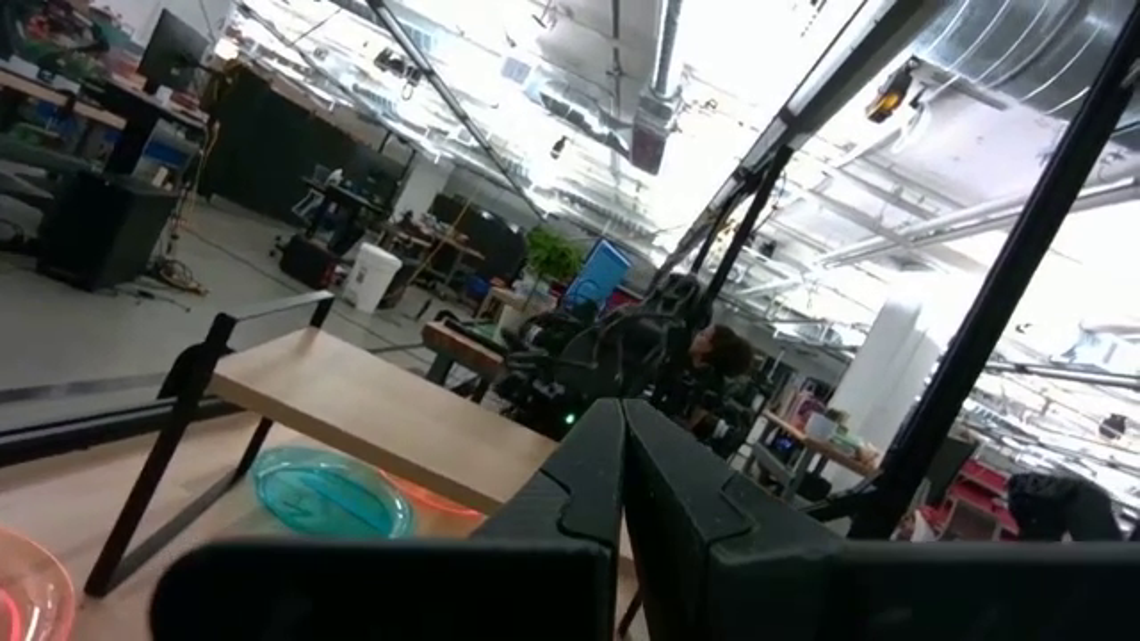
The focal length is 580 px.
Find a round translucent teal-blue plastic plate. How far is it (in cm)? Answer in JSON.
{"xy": [326, 495], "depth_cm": 56.6}
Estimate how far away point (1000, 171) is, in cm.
310.0
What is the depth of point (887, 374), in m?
4.05
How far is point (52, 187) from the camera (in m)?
3.31
